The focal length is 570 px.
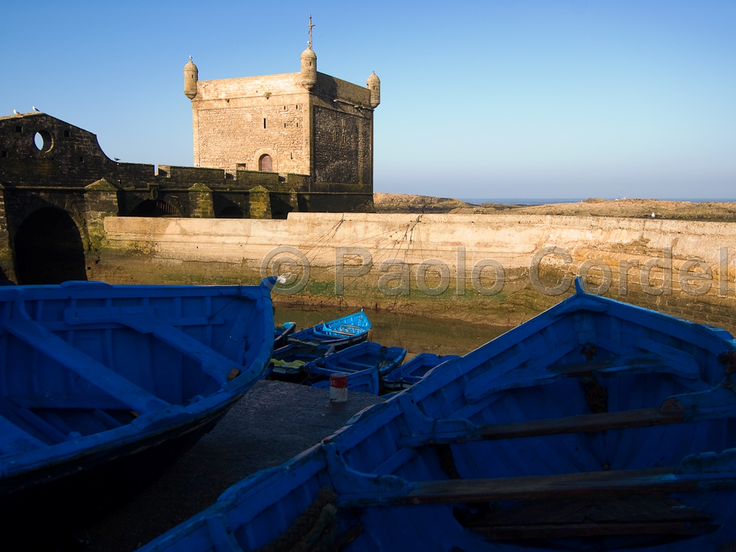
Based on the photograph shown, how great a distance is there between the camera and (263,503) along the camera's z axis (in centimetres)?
254

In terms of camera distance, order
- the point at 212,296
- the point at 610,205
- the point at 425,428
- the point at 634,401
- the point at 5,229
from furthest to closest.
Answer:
the point at 610,205, the point at 5,229, the point at 212,296, the point at 634,401, the point at 425,428

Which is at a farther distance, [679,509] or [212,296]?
[212,296]

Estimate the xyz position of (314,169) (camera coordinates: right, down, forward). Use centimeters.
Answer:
(-244, -489, 2589)

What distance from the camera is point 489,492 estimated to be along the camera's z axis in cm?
278

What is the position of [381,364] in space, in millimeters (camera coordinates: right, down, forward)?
(234, 1491, 9534)

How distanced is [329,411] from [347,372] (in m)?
2.18

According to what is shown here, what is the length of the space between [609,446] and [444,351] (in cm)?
875

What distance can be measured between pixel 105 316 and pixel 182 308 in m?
0.70

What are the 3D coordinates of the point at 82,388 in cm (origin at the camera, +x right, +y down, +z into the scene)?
(-241, 95, 476)

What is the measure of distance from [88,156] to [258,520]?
61.5ft

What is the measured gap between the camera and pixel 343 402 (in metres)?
6.52

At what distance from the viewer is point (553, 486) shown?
2736 millimetres

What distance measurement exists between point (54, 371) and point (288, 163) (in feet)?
72.4

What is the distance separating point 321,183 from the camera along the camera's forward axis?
86.6ft

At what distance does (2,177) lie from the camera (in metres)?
16.4

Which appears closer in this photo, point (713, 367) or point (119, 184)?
point (713, 367)

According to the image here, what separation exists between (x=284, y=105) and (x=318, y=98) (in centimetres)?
154

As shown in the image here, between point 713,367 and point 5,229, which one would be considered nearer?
point 713,367

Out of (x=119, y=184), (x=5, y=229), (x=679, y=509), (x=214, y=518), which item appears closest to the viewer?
(x=214, y=518)

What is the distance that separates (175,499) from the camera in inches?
174

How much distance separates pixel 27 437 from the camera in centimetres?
334

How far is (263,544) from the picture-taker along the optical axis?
8.23ft
